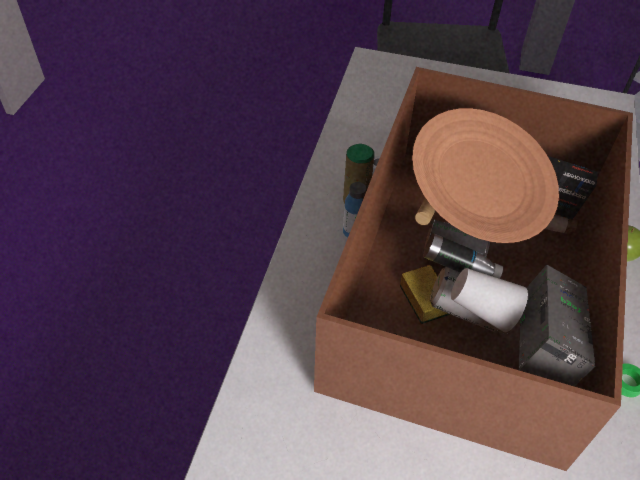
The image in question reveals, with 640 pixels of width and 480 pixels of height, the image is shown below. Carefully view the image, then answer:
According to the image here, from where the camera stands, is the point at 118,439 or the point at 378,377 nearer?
the point at 378,377

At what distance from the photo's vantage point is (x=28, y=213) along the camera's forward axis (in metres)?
2.37

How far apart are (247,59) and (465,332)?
216.7 cm

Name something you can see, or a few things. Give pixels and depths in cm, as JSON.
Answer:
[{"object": "cup", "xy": [490, 298], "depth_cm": 98.9}, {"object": "box", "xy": [556, 329], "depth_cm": 91.9}]

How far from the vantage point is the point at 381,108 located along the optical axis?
152.5cm

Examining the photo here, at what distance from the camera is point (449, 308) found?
3.536 feet

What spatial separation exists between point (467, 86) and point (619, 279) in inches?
18.97

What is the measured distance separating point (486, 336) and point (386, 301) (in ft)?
0.60

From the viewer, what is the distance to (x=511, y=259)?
124.6cm

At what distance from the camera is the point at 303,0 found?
10.872 feet

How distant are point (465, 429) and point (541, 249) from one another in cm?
42.9

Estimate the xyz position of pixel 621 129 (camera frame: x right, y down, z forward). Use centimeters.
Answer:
(55.1, -20.2, 120.8)

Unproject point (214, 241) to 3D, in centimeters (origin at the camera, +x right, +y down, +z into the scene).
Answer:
(-36.8, 0.5, 230.7)

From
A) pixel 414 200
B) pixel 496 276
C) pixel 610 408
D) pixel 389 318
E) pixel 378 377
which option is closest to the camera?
pixel 610 408

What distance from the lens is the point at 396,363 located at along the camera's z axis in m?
0.92

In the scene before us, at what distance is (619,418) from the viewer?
3.443 feet

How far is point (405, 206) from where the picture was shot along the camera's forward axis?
4.352 feet

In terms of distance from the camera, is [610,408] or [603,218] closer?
[610,408]
